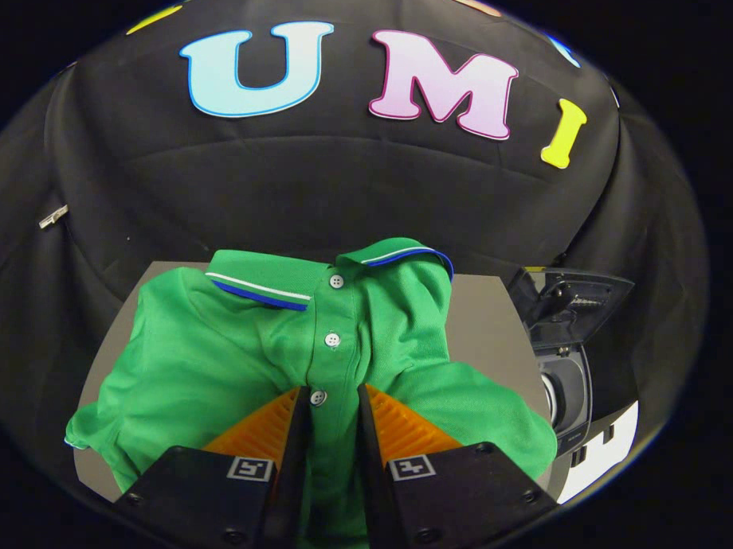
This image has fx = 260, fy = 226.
Please tell me whether the green polo shirt at (217, 348) or point (361, 134) is farther from the camera.
=> Point (361, 134)
camera to point (152, 173) distance pls
A rough figure will do. Write numbers in words.
=> Forty-five centimetres
Looking at this photo, what's the depth of point (373, 423)? A rough figure will do. Write numbers in words.
=> Ten centimetres
Point (449, 232) or point (186, 397): which one is nearer the camera?
=> Point (186, 397)
